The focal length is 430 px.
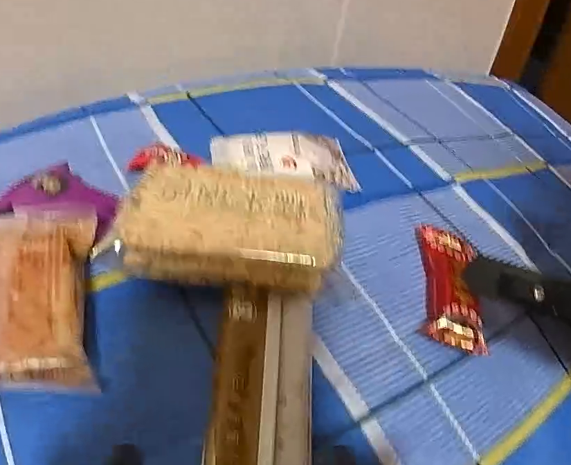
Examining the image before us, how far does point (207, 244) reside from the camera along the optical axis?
174 mm

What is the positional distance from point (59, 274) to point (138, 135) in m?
0.15

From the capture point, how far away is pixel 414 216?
0.26 m

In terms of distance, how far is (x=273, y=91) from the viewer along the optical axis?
1.145 ft

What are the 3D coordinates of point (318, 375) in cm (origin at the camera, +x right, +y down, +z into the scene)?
(1.4, 5.8, 16.9)

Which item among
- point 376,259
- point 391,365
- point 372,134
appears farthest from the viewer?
point 372,134

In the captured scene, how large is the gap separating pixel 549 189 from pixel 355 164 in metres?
0.20

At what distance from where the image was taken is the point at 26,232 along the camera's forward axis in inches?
6.07

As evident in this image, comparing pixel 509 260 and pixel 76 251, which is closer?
pixel 76 251

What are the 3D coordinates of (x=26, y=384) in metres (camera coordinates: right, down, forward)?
(-0.098, 0.053, 0.132)

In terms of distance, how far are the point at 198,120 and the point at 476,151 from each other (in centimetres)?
23.4

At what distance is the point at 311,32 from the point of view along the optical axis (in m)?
0.42

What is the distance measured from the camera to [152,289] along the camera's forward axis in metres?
0.19

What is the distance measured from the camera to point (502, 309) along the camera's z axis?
217 millimetres

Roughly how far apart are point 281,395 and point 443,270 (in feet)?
0.37

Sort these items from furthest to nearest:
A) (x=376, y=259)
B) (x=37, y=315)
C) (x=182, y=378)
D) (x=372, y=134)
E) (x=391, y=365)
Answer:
(x=372, y=134) → (x=376, y=259) → (x=391, y=365) → (x=182, y=378) → (x=37, y=315)

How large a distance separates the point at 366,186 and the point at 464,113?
0.709 ft

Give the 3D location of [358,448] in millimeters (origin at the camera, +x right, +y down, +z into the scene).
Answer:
(30, 82, 148)

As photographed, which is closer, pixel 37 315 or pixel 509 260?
pixel 37 315

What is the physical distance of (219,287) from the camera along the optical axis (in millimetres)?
192

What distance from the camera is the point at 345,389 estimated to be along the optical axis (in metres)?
0.17

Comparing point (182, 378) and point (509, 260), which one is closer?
point (182, 378)

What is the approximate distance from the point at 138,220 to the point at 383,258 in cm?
12.7
